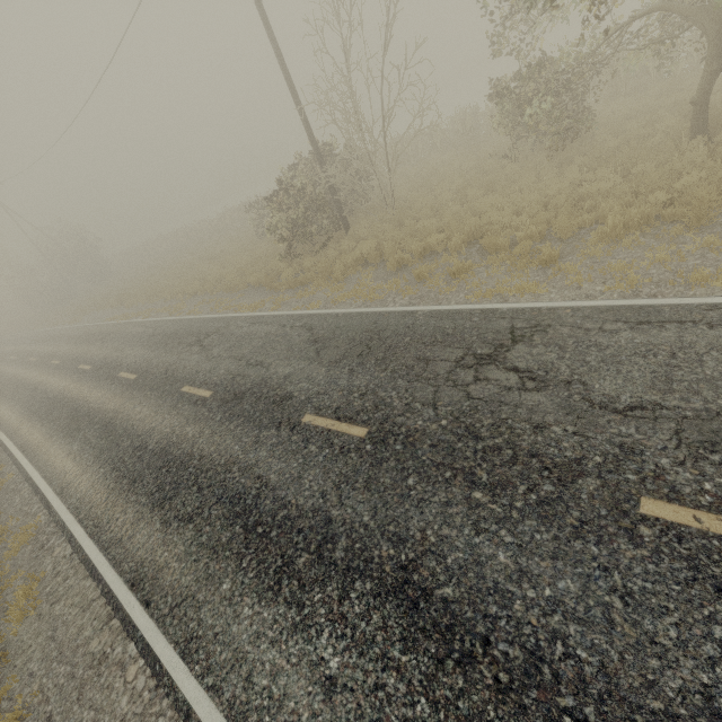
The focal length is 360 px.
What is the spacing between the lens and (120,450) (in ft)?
28.7

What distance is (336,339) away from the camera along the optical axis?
8656 mm

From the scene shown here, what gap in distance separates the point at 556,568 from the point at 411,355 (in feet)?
13.7

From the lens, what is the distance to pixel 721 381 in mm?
4160

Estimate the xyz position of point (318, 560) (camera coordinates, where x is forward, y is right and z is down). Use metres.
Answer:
(4.49, -0.53, 2.48)

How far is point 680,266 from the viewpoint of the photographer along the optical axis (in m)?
6.20

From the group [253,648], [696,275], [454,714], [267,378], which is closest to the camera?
[454,714]

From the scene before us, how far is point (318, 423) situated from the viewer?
643 cm

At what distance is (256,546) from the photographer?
5027 millimetres

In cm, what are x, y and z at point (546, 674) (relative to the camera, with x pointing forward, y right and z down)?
(293, 151, 254)

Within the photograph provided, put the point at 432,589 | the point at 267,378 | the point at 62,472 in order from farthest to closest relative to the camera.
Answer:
1. the point at 62,472
2. the point at 267,378
3. the point at 432,589

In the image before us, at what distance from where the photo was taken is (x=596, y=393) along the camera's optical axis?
15.4 feet

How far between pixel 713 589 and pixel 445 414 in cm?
314

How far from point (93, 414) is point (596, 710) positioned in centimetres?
1318

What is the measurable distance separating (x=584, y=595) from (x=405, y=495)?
205cm

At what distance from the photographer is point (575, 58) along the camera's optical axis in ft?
33.1

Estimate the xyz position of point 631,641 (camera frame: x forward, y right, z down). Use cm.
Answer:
(287, 214, 223)

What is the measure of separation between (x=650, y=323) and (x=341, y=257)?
908 centimetres

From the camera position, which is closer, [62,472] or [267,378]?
[267,378]

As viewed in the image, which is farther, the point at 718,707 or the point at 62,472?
the point at 62,472

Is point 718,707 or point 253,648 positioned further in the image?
point 253,648

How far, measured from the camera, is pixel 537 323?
627cm
